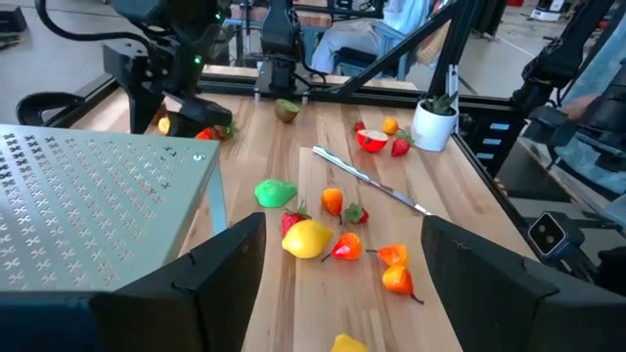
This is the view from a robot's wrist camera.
The lateral and vertical move bringing the gripper in line with the yellow lemon at (309,235) is 1 in to the left and 5 in down.
In this image, the depth of the silver knife is roughly 22 in.
Depth-wise, along the approach, the yellow lemon at (309,235) lies in front of the fingers by 9 in.
